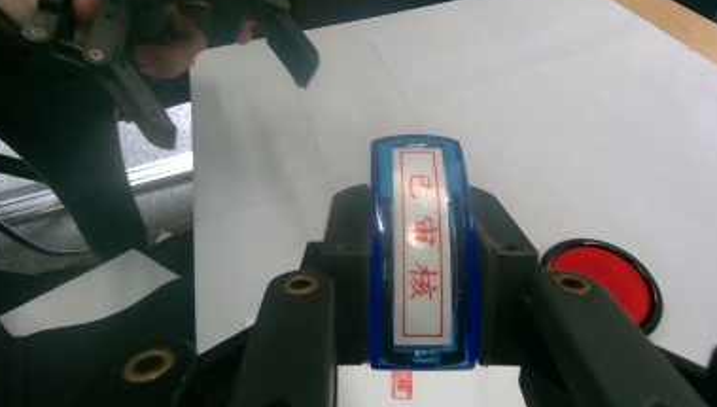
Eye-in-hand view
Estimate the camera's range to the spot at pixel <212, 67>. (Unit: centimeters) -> 45 cm
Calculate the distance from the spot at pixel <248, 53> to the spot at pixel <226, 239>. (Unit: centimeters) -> 25 cm
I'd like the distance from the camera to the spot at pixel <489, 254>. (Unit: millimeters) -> 75 mm
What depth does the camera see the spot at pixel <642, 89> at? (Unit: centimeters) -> 37 cm
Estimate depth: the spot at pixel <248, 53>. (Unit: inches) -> 18 in
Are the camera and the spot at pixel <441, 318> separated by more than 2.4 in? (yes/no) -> yes
